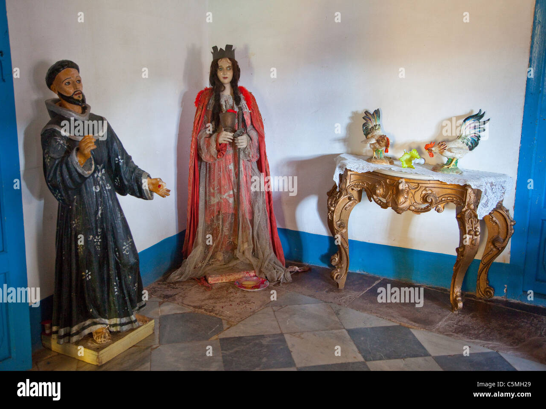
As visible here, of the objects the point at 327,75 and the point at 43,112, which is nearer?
the point at 43,112

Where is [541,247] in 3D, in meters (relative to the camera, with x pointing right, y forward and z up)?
(2.17, 3.85, -0.34)

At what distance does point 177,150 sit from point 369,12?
2192mm

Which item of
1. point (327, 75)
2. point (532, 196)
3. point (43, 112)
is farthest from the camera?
point (327, 75)

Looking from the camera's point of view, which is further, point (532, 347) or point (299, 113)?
point (299, 113)

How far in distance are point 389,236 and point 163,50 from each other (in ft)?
8.87

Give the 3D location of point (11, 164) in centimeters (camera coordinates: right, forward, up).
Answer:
(-154, 281, 24)

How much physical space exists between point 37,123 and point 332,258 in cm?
256

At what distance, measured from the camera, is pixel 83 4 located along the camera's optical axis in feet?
11.2

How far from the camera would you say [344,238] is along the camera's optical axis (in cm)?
418

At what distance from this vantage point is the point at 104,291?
3.11 metres

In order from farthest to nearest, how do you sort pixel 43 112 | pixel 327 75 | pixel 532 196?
1. pixel 327 75
2. pixel 532 196
3. pixel 43 112

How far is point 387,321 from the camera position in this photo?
367cm

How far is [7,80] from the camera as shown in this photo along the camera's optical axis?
2.74 meters

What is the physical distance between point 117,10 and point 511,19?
3.06 metres

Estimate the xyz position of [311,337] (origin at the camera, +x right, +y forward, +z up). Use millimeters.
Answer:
(277, 3433, -957)

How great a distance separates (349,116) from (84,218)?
2.58 metres

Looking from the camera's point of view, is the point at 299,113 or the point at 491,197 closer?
the point at 491,197

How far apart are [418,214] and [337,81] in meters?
1.45

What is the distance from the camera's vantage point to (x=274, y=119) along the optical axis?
490 centimetres

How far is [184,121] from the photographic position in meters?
4.77

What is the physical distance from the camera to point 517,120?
3.77 meters

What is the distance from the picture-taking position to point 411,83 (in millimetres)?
4142
